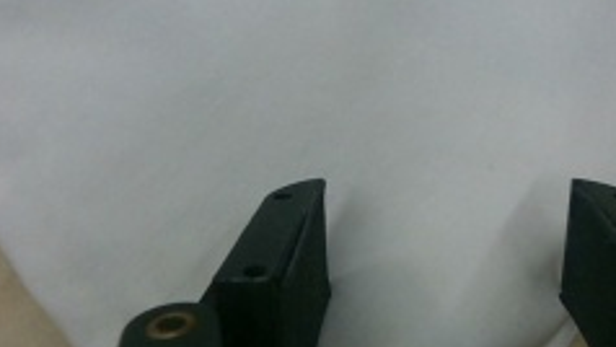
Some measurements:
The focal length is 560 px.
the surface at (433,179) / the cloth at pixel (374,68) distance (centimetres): 3.6
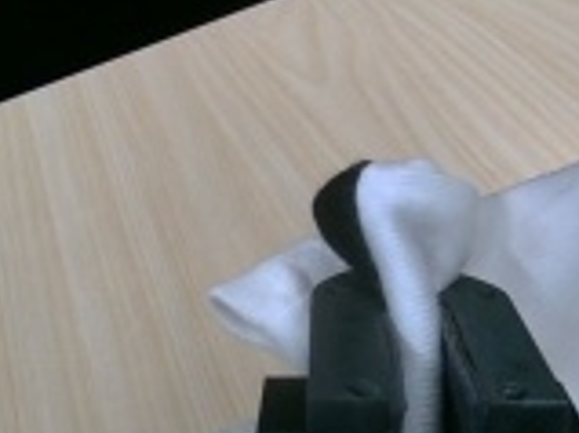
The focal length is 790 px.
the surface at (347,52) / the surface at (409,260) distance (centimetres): 28.9
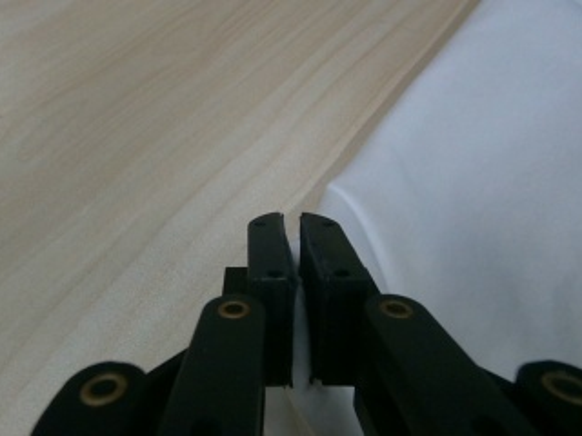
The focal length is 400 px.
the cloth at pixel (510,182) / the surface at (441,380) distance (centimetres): 15.1
